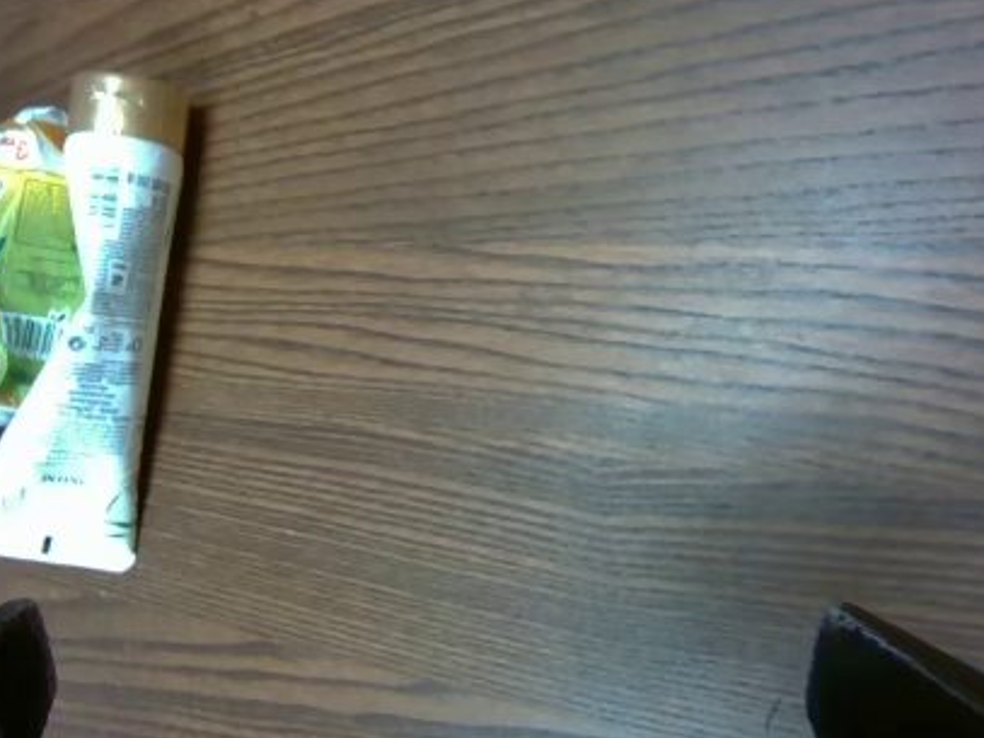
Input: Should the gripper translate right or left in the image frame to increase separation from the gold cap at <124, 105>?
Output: right
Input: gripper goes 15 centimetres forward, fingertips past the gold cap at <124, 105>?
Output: no
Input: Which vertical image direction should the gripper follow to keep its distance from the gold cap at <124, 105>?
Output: down
